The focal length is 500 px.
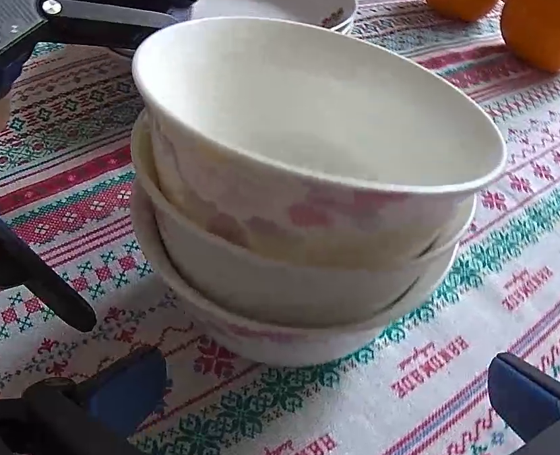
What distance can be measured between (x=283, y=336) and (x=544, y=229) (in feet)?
0.600

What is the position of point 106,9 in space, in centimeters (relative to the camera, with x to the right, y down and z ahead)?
(-7.2, -8.8, 18.2)

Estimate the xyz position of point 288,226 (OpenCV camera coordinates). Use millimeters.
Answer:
(2, 0, 111)

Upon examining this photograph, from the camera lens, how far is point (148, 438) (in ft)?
0.516

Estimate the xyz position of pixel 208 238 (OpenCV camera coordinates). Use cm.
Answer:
(-1.7, 0.3, 11.9)

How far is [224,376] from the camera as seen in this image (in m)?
0.177

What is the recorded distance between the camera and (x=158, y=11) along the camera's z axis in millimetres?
204

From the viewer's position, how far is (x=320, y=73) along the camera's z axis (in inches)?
6.98

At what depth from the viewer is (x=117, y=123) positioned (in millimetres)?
275

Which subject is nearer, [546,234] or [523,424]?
[523,424]

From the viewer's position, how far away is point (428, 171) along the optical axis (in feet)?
0.531

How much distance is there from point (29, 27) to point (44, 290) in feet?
0.308

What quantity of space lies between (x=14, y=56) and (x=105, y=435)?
0.459ft

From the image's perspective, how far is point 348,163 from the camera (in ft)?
0.581

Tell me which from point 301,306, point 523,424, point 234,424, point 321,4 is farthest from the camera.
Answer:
point 321,4

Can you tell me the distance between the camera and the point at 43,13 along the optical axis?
16.2 cm

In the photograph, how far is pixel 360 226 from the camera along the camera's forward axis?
10.9cm

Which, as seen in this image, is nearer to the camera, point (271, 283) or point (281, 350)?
point (271, 283)

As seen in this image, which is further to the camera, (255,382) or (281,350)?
(255,382)

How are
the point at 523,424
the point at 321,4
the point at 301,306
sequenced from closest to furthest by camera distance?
the point at 523,424
the point at 301,306
the point at 321,4

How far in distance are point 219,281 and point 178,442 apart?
68 mm

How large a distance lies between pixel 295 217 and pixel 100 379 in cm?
5.8

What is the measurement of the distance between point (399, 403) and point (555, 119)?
0.266 m
